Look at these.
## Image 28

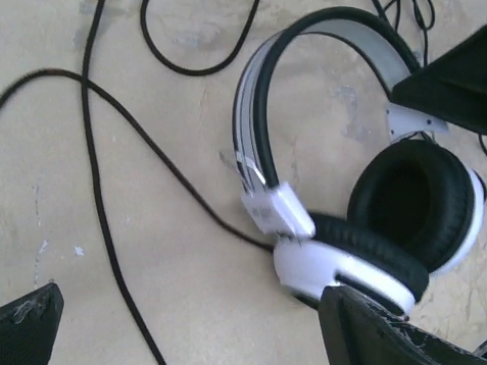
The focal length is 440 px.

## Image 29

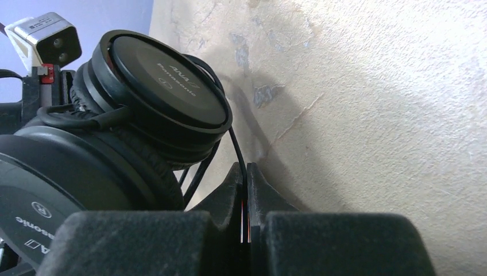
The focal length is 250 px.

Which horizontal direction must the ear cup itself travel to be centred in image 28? Left.
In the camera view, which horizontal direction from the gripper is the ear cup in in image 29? Left.
